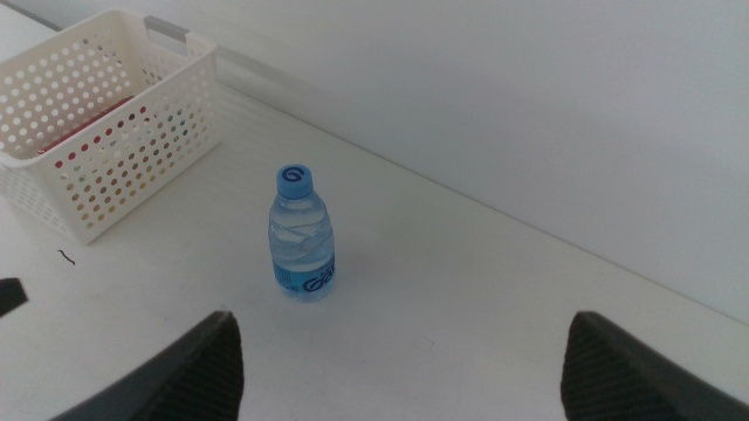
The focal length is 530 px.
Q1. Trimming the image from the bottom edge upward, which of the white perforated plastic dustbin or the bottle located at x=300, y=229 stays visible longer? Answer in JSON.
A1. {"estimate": "the white perforated plastic dustbin"}

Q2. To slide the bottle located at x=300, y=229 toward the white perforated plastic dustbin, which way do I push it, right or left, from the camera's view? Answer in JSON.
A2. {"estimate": "left"}

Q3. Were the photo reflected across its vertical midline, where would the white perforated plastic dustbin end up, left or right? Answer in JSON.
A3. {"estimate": "right"}

